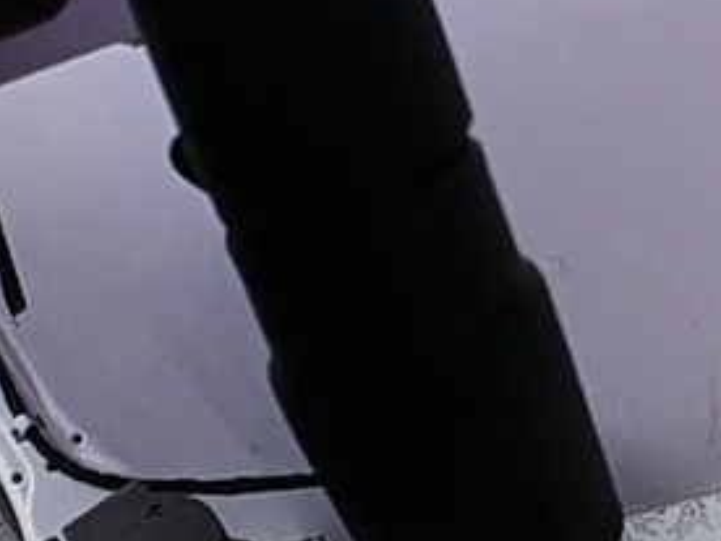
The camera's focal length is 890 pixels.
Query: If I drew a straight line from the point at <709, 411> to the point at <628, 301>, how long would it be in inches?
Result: Approximately 5.0 inches
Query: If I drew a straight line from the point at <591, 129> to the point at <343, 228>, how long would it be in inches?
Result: Approximately 23.5 inches
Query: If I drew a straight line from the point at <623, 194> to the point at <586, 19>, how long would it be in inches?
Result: Approximately 5.3 inches
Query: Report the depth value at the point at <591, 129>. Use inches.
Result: Approximately 24.6 inches
